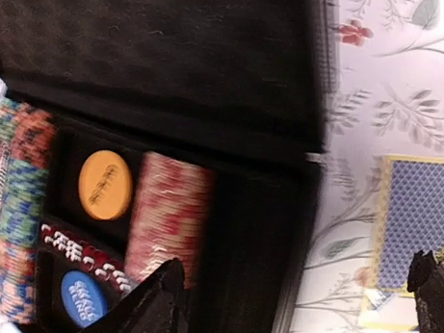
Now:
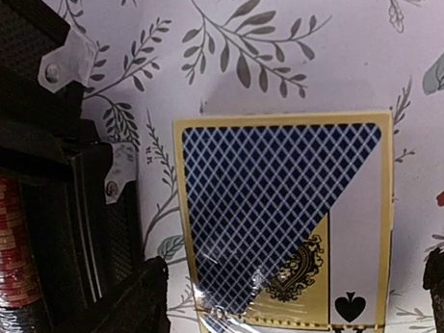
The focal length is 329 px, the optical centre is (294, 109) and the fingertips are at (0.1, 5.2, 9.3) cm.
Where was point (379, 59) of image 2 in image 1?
out of view
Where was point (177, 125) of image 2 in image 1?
[386, 158]
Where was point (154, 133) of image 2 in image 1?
[347, 164]
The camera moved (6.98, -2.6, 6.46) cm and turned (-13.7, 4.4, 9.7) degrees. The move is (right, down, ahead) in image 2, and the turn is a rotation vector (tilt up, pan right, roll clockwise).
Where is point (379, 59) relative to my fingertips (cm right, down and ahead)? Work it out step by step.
Match in image 1: out of view, so can't triangulate
Estimated depth ≈ 10.4 cm
Right of the camera = (x - centre x) × depth / focal length = (379 - 294) × 10.4 / 329 = 2.7 cm
Down from the camera = (y - centre y) × depth / focal length = (59 - 109) × 10.4 / 329 = -1.6 cm
From the fingertips = (right, down, depth) - fingertips = (2.7, -1.6, 10.4) - (0.1, 5.2, 9.3) = (2.6, -6.8, 1.1) cm
Would closing now pinch that exact spot? no
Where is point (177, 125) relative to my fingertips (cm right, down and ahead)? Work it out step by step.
Match in image 1: (386, 158)
Lens distortion: small
Corrected for the turn = (386, 158) rotated by (13.7, -4.4, -9.7) degrees = (359, 65)
Shift in x = 359 - 177 = 182 px
Pixels from centre = 359 - 294 = 65 px
Depth = (focal length × move right - pixels from centre × move ahead) / shift = (329 × 6.98 - 65 × 6.46) / 182 = (2296.42 - 419.9) / 182 = 1876.52 / 182 = 10.3 cm
Right of the camera = (x - centre x) × depth / focal length = (177 - 294) × 10.3 / 329 = -3.7 cm
Down from the camera = (y - centre y) × depth / focal length = (125 - 109) × 10.3 / 329 = 0.5 cm
From the fingertips = (right, down, depth) - fingertips = (-3.7, 0.5, 10.3) - (0.1, 5.2, 9.3) = (-3.8, -4.7, 1.0) cm
Would closing now pinch that exact spot? no
